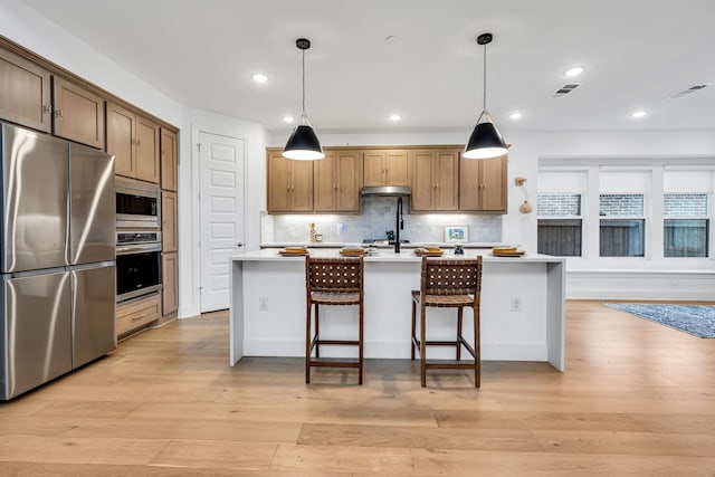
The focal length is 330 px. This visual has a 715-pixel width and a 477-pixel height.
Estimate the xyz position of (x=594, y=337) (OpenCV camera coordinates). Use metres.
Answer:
(2.48, 1.04, 3.47)

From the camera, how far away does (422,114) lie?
14.8 feet

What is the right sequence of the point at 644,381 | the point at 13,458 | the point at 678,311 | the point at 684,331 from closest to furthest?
the point at 13,458 → the point at 644,381 → the point at 684,331 → the point at 678,311

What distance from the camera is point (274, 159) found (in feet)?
17.0

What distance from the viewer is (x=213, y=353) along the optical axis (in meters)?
3.02

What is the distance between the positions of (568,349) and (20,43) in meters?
5.05

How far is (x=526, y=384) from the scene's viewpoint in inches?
94.7

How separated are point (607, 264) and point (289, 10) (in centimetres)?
612

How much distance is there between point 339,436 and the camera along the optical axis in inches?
71.1

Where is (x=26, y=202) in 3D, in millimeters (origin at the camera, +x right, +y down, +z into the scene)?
(-2173, -235, 2174)

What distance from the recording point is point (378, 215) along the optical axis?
17.7ft

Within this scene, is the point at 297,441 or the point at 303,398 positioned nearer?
the point at 297,441

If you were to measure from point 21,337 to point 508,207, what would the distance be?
571 centimetres

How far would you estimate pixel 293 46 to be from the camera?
2.81 m

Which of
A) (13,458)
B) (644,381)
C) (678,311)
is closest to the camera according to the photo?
(13,458)

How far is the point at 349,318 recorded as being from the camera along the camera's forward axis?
284 centimetres

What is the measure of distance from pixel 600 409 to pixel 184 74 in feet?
14.6

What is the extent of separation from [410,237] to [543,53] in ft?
10.0

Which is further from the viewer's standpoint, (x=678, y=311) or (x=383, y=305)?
(x=678, y=311)

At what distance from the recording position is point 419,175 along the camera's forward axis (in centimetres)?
507

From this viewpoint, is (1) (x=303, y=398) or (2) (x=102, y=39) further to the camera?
(2) (x=102, y=39)

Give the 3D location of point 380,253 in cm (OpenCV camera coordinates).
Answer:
(22, 14, 312)

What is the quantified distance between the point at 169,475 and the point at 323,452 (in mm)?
708
